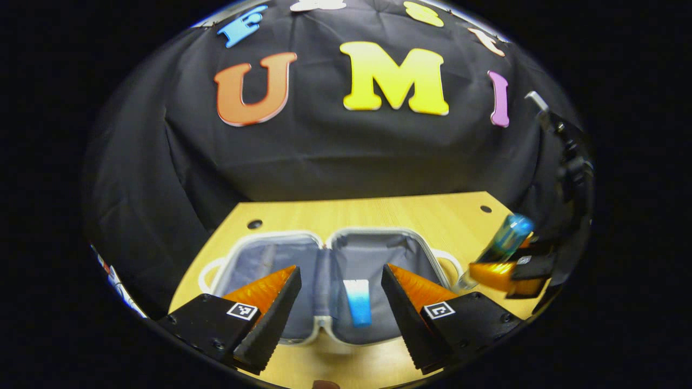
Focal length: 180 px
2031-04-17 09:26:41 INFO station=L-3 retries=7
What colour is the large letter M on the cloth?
The letter M is yellow.
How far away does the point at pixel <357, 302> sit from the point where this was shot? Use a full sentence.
Measured from the camera, the point at pixel <357, 302> is 23.7 cm away.
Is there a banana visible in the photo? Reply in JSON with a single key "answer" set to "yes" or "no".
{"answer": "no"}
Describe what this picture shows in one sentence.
A fisheye view shows a gripper's two jaws in front of an open case on a wooden table, with colourful letters on a black cloth behind it.
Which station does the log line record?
The log line records station L-3.
